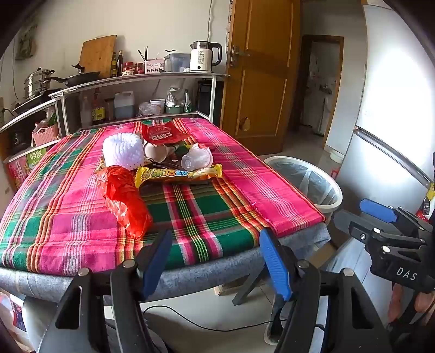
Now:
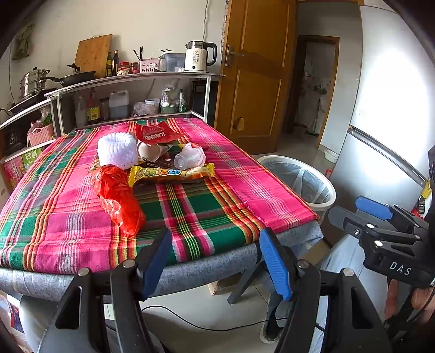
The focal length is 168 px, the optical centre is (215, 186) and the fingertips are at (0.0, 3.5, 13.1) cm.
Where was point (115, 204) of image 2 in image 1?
[122, 206]
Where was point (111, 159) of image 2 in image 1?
[116, 159]
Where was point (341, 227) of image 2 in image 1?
[347, 232]
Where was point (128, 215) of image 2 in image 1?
[135, 217]
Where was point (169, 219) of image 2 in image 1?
[177, 221]
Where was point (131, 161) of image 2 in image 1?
[138, 161]
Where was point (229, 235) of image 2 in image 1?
[238, 237]
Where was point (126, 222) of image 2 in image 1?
[132, 224]
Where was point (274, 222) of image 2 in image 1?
[282, 224]
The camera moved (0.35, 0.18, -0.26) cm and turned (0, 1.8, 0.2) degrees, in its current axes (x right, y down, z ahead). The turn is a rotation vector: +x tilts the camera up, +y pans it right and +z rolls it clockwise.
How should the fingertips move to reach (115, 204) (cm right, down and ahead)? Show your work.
Same point in image 1: (122, 206)
Lens distortion: too large to triangulate
Depth ~ 15.6 cm
Right of the camera ~ -10.6 cm
Down from the camera ~ 1.9 cm
From the fingertips = (right, down, depth) - fingertips = (-10.6, 1.9, 15.6) - (0.0, 3.5, 13.1) = (-10.6, -1.6, 2.5) cm
If I closed now, would that point be between the fingertips? no
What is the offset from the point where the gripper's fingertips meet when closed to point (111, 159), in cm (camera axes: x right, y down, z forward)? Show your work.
Same point in image 1: (116, 159)
Lens distortion: too large to triangulate
Depth ~ 21.8 cm
Right of the camera ~ -15.9 cm
Down from the camera ~ -4.2 cm
From the fingertips = (right, down, depth) - fingertips = (-15.9, -4.2, 21.8) - (0.0, 3.5, 13.1) = (-15.9, -7.7, 8.7) cm
If I closed now, would that point be between the fingertips? no
